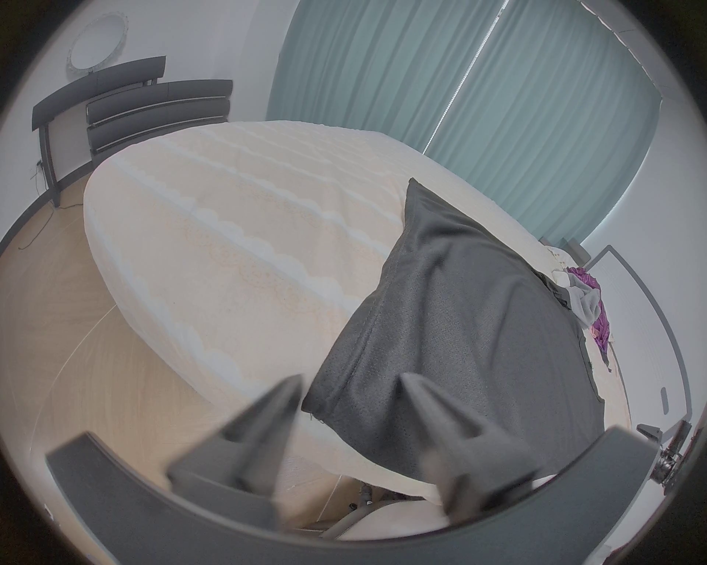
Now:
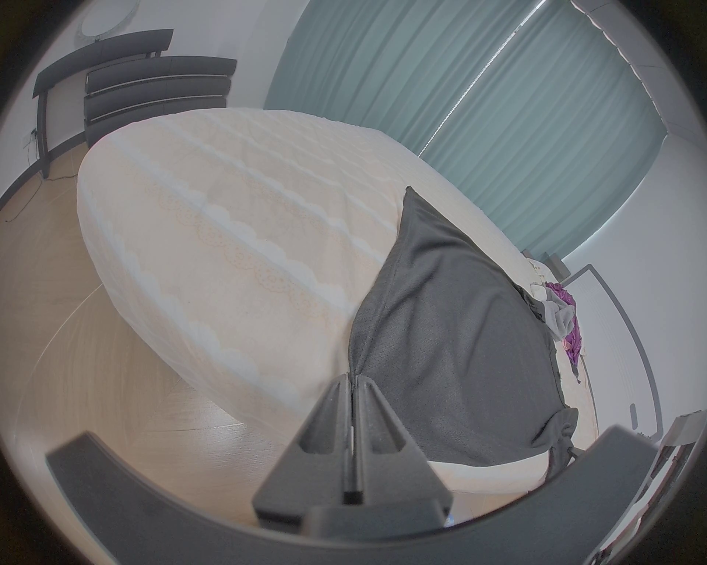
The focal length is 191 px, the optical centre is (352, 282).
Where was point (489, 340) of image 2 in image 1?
[514, 330]
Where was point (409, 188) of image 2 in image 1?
[412, 179]
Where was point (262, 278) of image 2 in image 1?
[247, 274]
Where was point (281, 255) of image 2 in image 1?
[268, 249]
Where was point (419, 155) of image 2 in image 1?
[423, 152]
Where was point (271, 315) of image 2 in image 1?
[255, 311]
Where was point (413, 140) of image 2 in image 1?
[415, 138]
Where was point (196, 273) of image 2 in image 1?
[182, 273]
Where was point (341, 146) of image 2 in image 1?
[339, 147]
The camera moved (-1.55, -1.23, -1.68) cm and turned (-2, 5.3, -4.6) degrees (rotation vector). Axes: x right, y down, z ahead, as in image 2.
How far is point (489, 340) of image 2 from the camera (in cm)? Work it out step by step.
Match in image 1: (514, 330)
Lens distortion: too large to triangulate
Depth ≈ 21.2 cm
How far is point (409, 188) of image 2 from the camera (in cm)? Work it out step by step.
Match in image 1: (412, 179)
Lens distortion: too large to triangulate
Depth ≈ 37.4 cm
